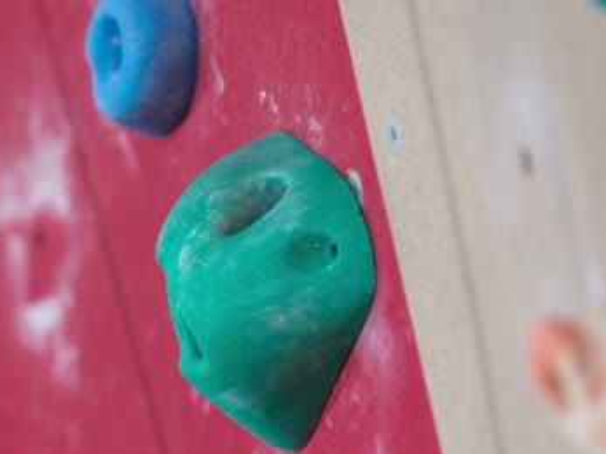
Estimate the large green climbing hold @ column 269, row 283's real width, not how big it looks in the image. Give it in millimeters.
107 mm

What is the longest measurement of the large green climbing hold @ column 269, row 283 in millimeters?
160 mm

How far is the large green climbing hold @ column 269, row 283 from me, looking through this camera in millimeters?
888 mm

